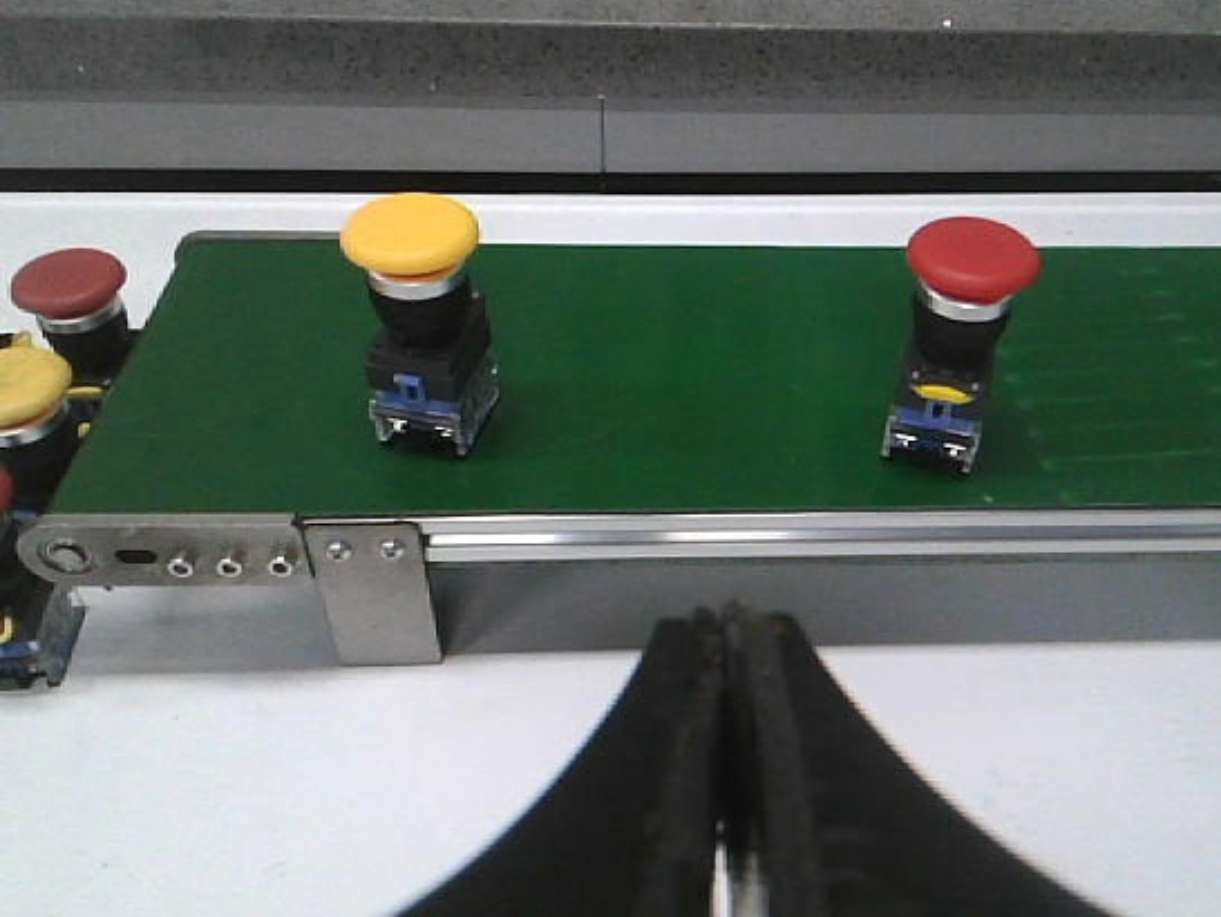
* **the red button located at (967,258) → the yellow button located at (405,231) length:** 160 mm.
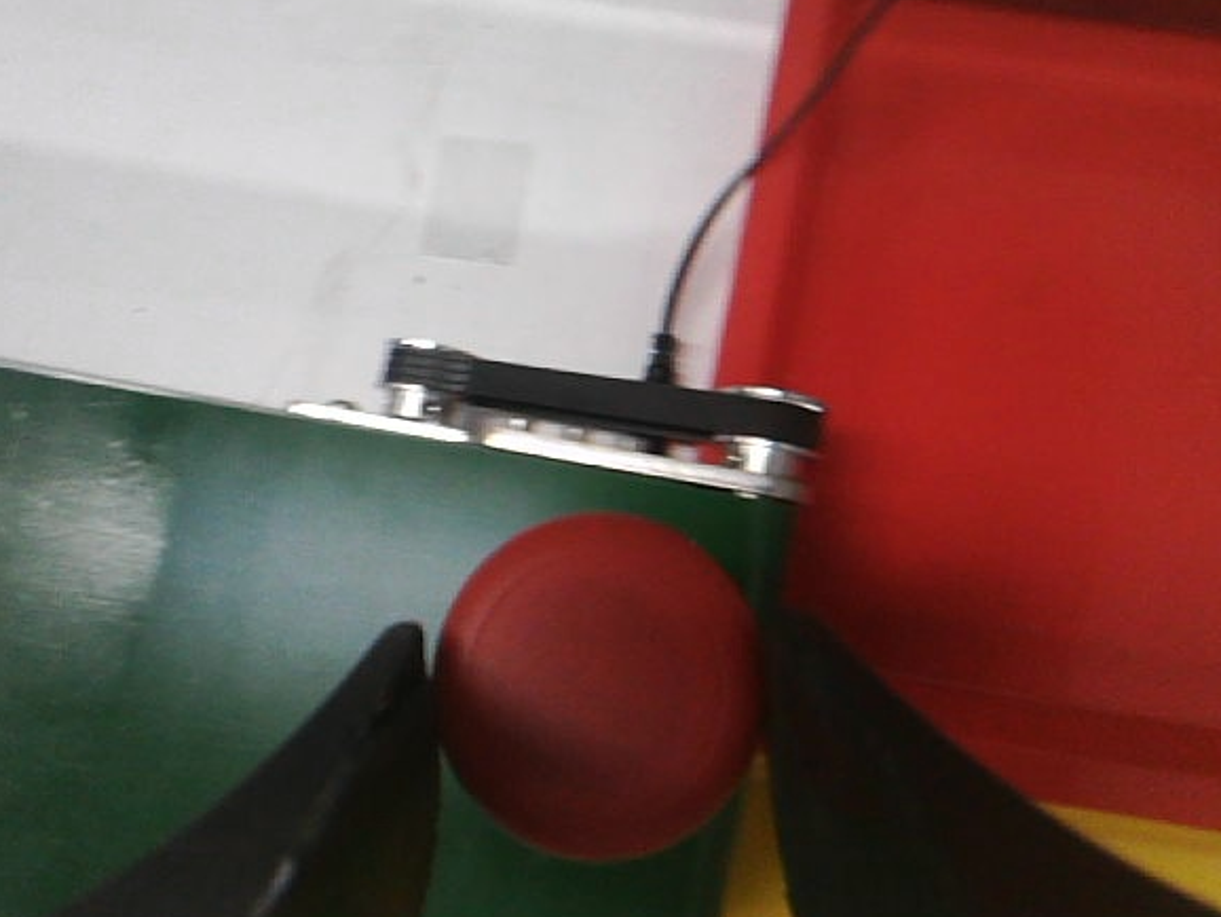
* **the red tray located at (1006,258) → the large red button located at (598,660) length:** 258 mm.
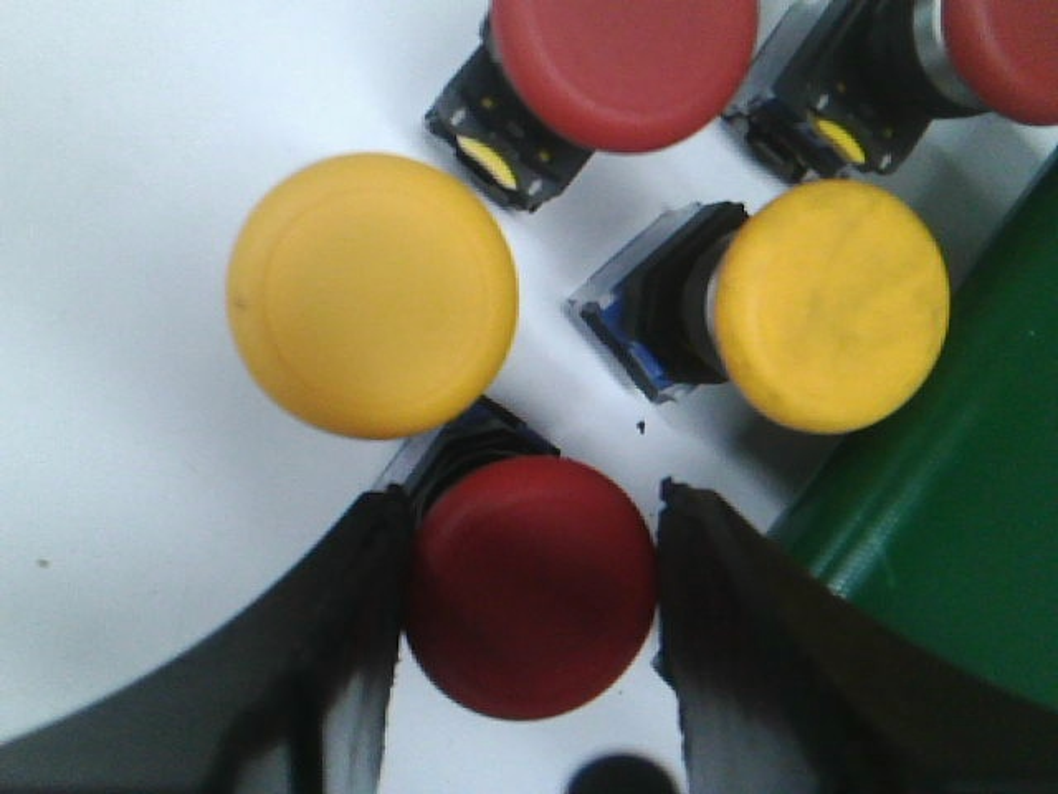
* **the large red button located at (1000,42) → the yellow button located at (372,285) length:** 103 mm.
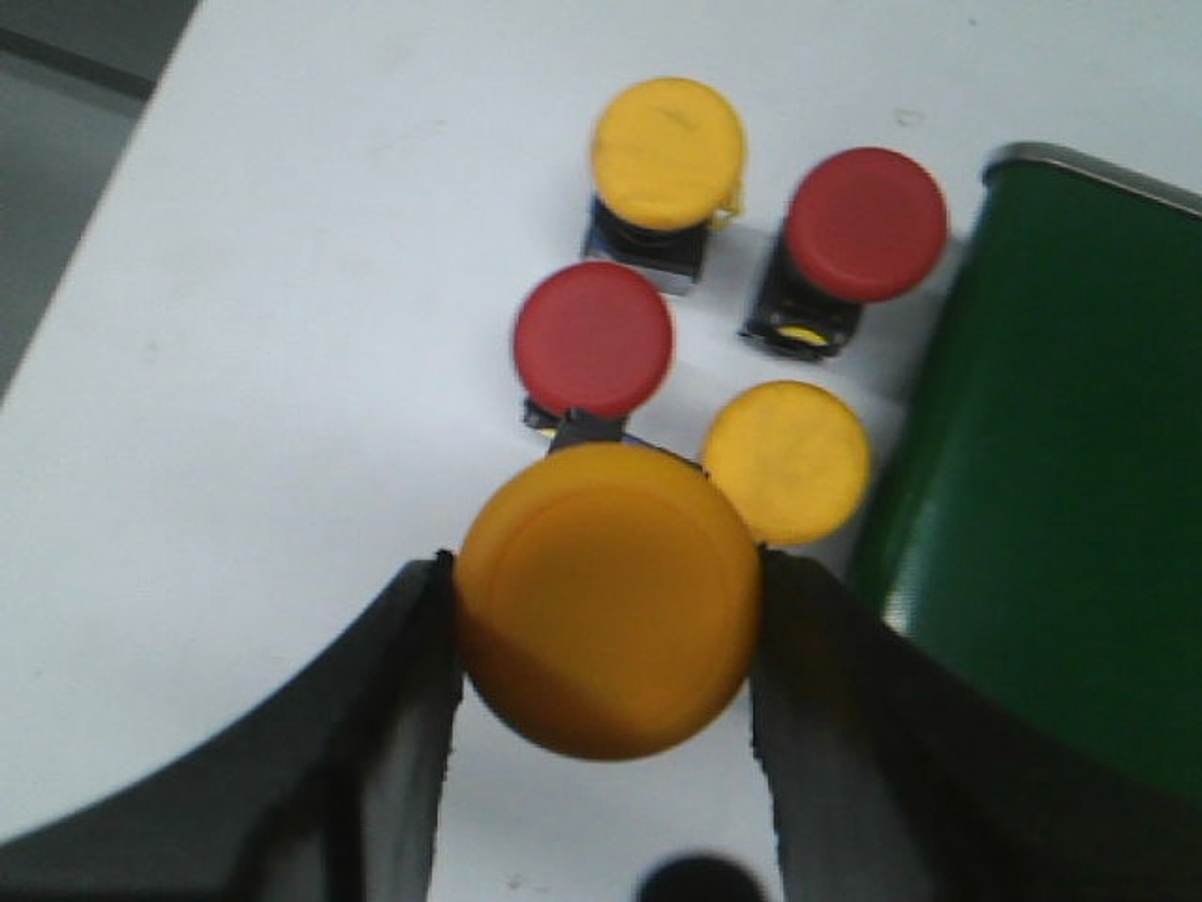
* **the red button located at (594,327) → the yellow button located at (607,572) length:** 108 mm.
